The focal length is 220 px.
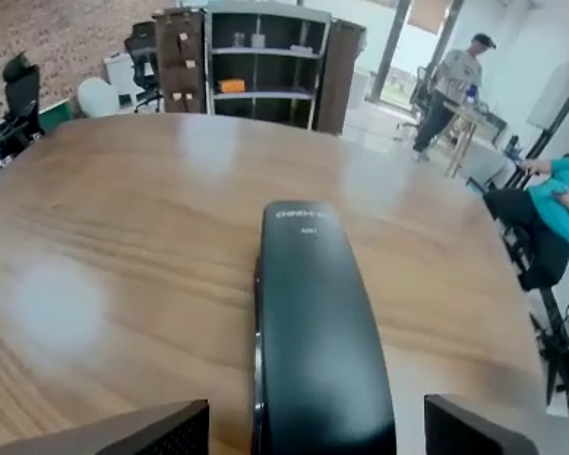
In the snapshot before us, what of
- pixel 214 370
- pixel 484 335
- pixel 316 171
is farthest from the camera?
pixel 316 171

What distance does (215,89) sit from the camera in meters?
1.374

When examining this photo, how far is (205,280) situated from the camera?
5.63 inches

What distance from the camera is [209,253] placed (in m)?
0.159

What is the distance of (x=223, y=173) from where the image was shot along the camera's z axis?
235 mm

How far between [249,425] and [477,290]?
8.67 inches

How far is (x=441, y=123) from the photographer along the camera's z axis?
1796 millimetres

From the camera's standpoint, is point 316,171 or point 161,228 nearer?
point 161,228

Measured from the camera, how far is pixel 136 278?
0.457 feet

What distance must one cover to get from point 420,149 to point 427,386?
99.17 inches

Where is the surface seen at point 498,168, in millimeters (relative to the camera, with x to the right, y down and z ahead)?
(2405, -852, 1961)

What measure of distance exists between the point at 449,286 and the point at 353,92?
11.944ft

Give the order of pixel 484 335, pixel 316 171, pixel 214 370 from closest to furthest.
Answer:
pixel 214 370 < pixel 484 335 < pixel 316 171

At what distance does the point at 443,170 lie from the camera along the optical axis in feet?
6.925

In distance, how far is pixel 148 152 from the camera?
0.882 feet

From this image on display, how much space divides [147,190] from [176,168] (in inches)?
1.69

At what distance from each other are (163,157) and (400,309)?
0.297 metres

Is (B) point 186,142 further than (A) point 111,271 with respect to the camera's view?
Yes

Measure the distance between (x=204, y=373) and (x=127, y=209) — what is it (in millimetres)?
166

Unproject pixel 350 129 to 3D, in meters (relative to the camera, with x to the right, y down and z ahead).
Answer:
(0.725, -1.156, 2.499)

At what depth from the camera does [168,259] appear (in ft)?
0.502

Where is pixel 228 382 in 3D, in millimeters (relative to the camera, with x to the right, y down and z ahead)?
(-32, 80, 97)

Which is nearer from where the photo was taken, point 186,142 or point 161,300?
point 161,300
